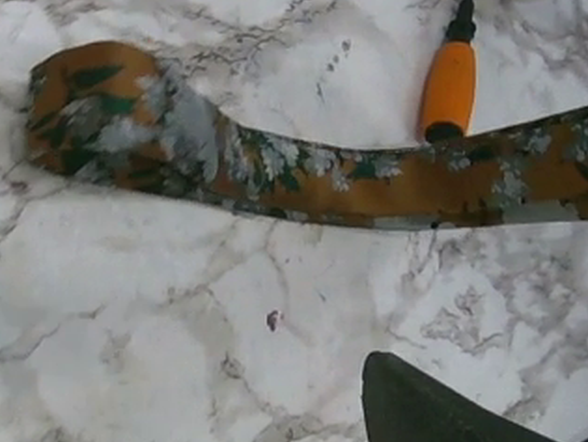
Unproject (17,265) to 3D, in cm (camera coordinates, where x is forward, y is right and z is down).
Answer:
(24.7, -9.7, 1.5)

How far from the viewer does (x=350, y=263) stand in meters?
0.386

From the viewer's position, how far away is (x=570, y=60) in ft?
2.015

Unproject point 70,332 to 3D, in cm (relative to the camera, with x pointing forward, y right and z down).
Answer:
(25.9, -8.2, 4.1)

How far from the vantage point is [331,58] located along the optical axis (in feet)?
1.284

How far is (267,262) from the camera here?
13.41 inches

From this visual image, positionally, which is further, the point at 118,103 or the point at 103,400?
the point at 103,400

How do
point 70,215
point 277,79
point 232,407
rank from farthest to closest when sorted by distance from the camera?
point 277,79, point 232,407, point 70,215

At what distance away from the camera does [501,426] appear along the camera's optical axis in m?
0.106

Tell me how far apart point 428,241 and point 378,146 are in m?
0.067

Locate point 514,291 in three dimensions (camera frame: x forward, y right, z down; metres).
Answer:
(0.512, 0.145, 0.048)

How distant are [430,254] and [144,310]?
20.8cm

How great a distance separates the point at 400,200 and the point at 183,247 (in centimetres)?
12.3

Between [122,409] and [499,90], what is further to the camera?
[499,90]

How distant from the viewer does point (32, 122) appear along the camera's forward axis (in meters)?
0.235

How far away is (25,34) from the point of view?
10.25 inches

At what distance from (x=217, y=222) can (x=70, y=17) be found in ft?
0.342

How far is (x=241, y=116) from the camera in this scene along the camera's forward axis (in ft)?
1.109

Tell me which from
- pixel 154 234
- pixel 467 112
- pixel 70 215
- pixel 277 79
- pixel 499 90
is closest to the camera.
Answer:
pixel 70 215

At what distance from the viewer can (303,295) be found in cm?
35.6

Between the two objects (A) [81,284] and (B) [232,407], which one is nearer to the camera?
(A) [81,284]

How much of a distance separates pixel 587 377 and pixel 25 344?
0.468 metres

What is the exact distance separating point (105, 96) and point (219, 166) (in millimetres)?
76
